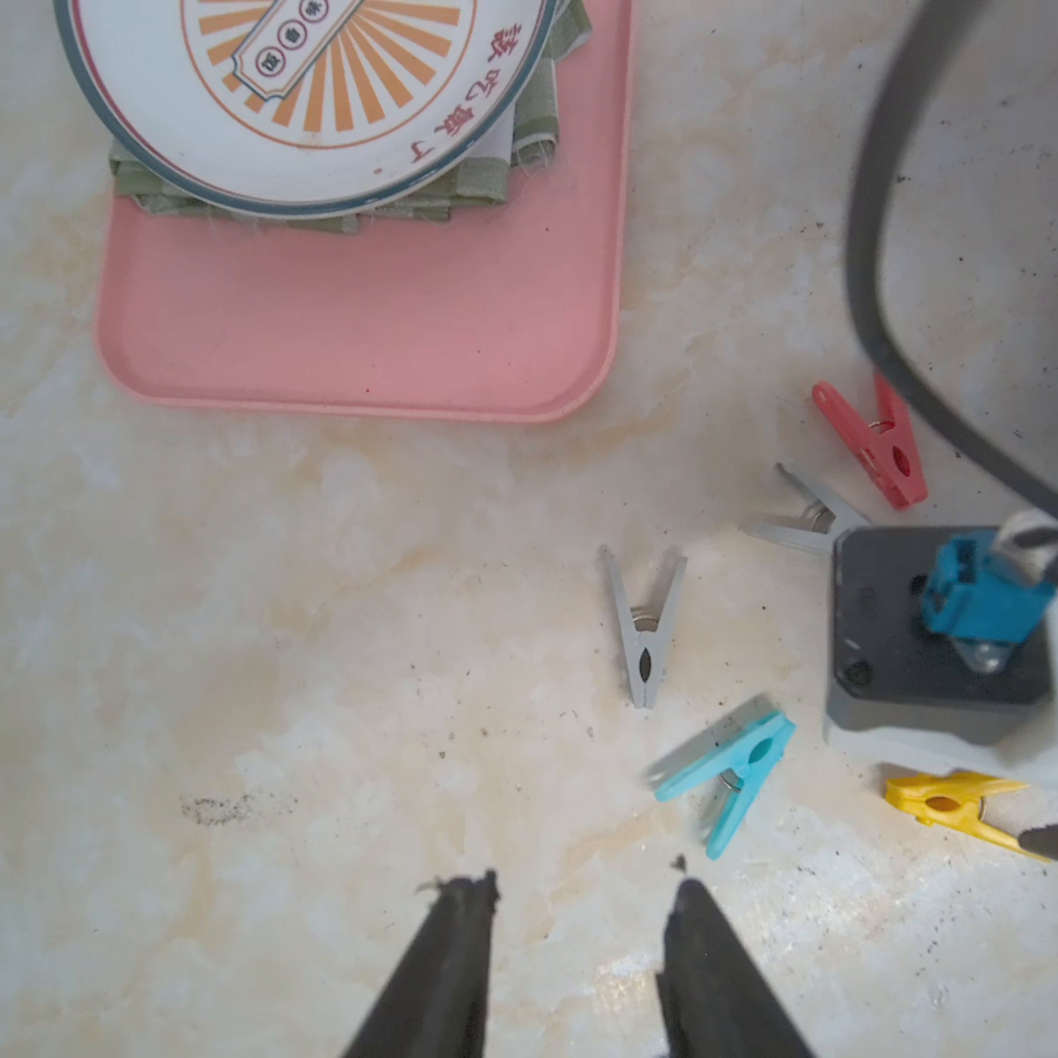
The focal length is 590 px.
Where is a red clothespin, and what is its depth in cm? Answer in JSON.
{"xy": [880, 443], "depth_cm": 22.1}
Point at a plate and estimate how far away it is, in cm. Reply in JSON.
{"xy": [298, 108], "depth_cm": 24.3}
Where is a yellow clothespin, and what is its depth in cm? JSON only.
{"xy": [933, 799], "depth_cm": 21.4}
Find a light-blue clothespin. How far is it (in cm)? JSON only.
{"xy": [750, 751], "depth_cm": 21.4}
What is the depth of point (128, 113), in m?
0.23
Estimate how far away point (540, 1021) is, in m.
0.22
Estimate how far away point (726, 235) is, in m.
0.24
